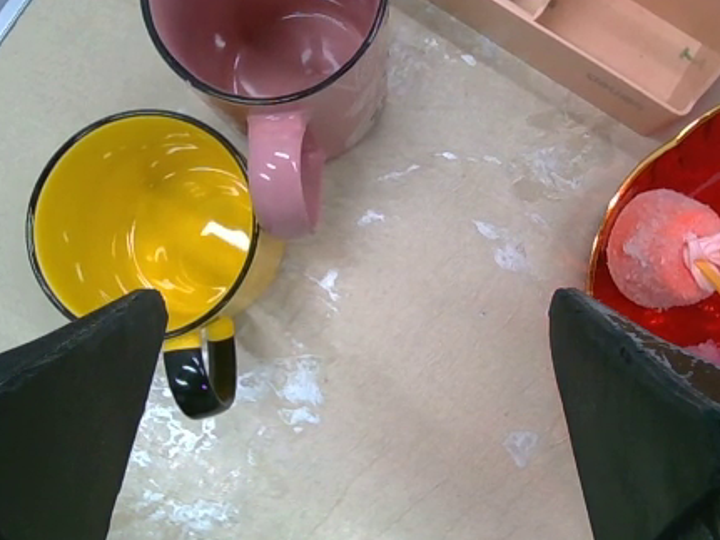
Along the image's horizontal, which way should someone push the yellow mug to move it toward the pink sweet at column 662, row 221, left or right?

right

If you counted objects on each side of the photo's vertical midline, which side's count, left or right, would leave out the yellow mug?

right

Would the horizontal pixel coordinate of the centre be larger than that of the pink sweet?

no

